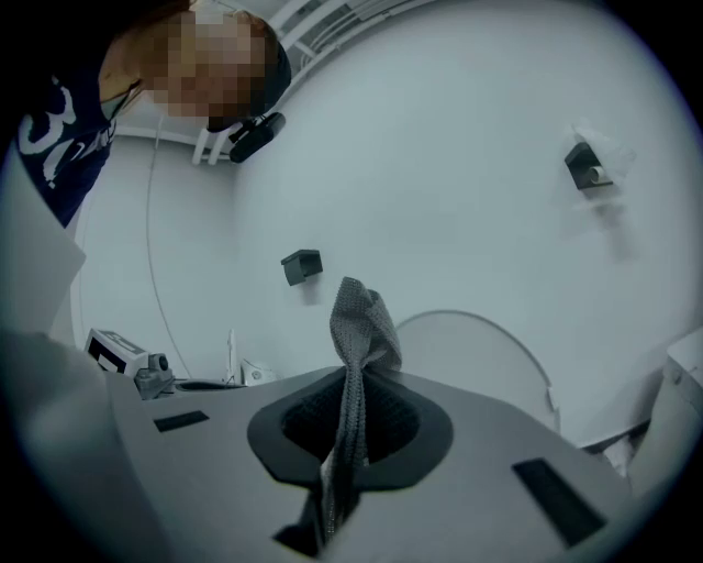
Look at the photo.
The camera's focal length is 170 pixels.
What's the camera's distance to the raised lid located at column 478, row 353?
(A) 17.4 cm
(B) 11.9 cm
(C) 8.2 cm
A

Along the viewing direction, how far away is the grey cloth located at column 357, row 324?
(A) 6.3 cm
(B) 10.4 cm
B

Please tell me the depth of point column 404, row 304 as seen from the camera.
(A) 32.4 cm
(B) 53.6 cm
(C) 11.8 cm
(D) 19.6 cm
B

What's the camera depth reading for point column 355, row 197?
(A) 62.1 cm
(B) 116.7 cm
A

How far away does point column 334, row 276 sit from the point where this was shot?
(A) 43.6 cm
(B) 71.8 cm
B

which is nearer, point column 502, row 265 or point column 214, row 234
(A) point column 214, row 234
(B) point column 502, row 265
B

